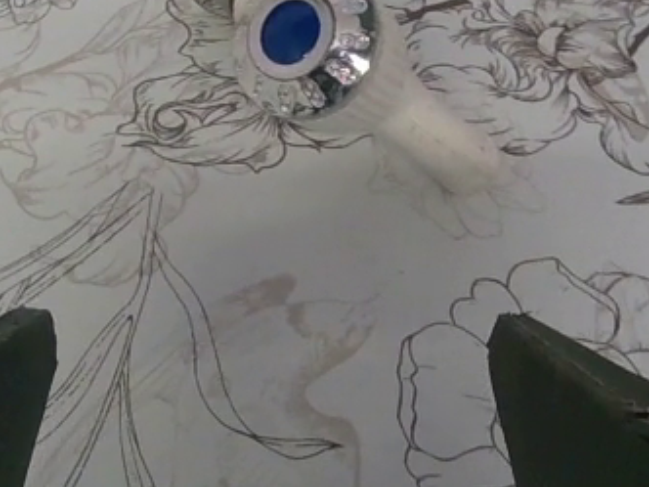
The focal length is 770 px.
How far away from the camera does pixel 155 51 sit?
0.829 ft

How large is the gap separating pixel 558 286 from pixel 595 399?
132 mm

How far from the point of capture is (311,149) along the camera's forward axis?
24.3 centimetres

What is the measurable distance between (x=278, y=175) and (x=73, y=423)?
0.094 meters

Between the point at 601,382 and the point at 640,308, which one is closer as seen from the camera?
the point at 601,382

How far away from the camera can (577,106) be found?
26.4 cm

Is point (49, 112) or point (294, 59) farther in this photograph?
point (49, 112)

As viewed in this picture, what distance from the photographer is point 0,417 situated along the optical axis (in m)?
0.119

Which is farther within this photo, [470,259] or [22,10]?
[22,10]

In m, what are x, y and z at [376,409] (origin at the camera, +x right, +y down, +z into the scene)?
(0.014, 0.045, 0.208)

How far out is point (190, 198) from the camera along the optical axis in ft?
0.752

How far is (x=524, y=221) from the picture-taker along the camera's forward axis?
9.48 inches

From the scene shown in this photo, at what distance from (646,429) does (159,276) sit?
0.151 meters

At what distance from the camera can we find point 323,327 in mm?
216

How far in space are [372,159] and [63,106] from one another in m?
0.099

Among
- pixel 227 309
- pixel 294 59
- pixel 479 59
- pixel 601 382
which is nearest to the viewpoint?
pixel 601 382

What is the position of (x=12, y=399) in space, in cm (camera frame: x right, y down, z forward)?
(-5.1, 2.6, 12.3)

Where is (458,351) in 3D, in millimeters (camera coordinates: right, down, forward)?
(37, 30, 219)

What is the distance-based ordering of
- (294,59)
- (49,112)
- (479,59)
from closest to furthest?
(294,59), (49,112), (479,59)

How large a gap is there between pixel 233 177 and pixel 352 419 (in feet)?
0.267

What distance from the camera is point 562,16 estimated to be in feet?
0.927

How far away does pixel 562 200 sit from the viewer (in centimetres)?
24.6

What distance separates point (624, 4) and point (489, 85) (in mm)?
70
